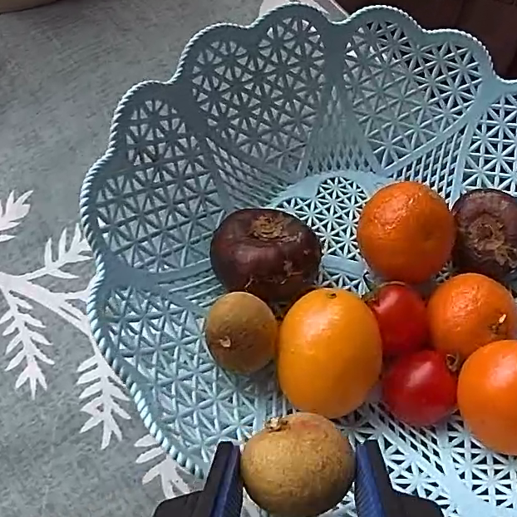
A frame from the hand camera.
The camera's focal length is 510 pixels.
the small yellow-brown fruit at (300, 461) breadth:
2.5 cm.
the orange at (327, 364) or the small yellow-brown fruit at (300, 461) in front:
The small yellow-brown fruit.
